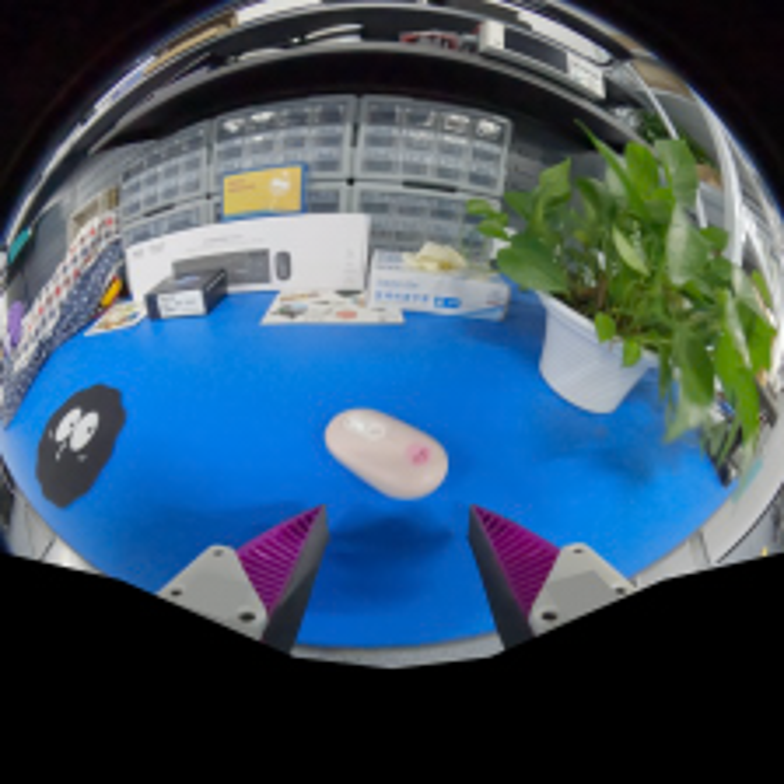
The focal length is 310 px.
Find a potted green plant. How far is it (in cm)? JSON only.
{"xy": [628, 285], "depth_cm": 21.2}
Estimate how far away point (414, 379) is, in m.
0.34
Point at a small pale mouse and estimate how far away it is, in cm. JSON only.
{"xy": [397, 460], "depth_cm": 21.4}
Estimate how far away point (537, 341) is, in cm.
44.5
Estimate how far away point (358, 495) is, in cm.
21.8
